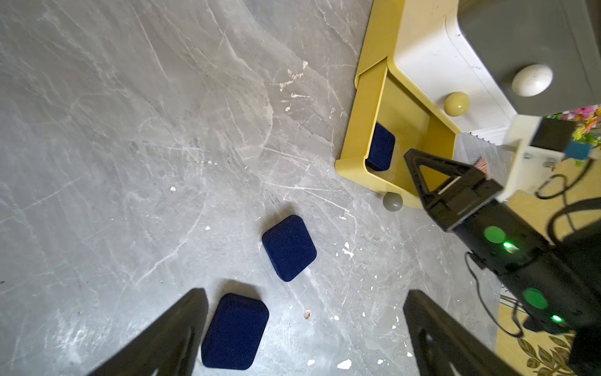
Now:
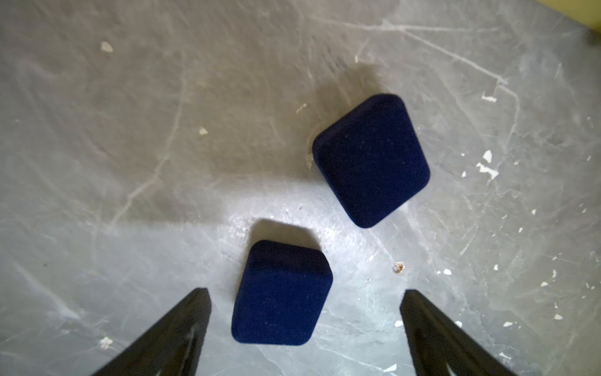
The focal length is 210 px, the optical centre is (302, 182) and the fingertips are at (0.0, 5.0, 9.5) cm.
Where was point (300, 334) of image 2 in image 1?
[246, 358]
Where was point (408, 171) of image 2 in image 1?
[306, 251]
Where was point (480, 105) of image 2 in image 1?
[339, 220]
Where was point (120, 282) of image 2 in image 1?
[126, 327]
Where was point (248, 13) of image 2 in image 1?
[239, 179]
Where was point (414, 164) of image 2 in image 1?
[309, 247]
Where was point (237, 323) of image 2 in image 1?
[209, 347]
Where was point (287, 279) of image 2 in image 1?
[243, 313]
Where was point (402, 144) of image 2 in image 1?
[303, 238]
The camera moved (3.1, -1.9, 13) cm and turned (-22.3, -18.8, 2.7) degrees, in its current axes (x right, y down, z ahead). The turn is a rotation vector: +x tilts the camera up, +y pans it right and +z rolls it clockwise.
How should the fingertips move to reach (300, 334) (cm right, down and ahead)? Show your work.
In image 1: (246, 358)
Lens distortion: small
Corrected for the turn = (246, 358) rotated by (22.3, 18.8, -2.7) degrees = (326, 247)
Disparity in y = 247 - 334 = -87 px
Pixels from centre = 247 - 182 = 65 px
Depth = (focal length * move down - pixels from centre * move ahead) / disparity = (210 * (-1.9) - 65 * 13) / (-87) = (-399 - 845) / (-87) = -1244 / (-87) = 14.3 cm
Right of the camera ~ -0.1 cm
Down from the camera ~ 9.7 cm
Offset = (right, down, depth) - fingertips = (-0.1, 9.7, 14.3) - (0.0, 5.0, 9.5) = (-0.1, 4.7, 4.8) cm
Between the fingers? no
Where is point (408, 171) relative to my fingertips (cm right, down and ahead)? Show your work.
In image 1: (306, 251)
Lens distortion: small
Corrected for the turn = (306, 251) rotated by (22.3, 18.8, -2.7) degrees = (378, 166)
Disparity in x = 378 - 408 = -30 px
Pixels from centre = 378 - 302 = 76 px
Depth = (focal length * move right - pixels from centre * move ahead) / disparity = (210 * 3.1 - 76 * 13) / (-30) = (651 - 988) / (-30) = -337 / (-30) = 11.2 cm
Right of the camera = (x - centre x) * depth / focal length = (408 - 302) * 11.2 / 210 = 5.7 cm
Down from the camera = (y - centre y) * depth / focal length = (171 - 182) * 11.2 / 210 = -0.6 cm
Offset = (right, down, depth) - fingertips = (5.7, -0.6, 11.2) - (0.0, 5.0, 9.5) = (5.7, -5.6, 1.7) cm
Between the fingers? no
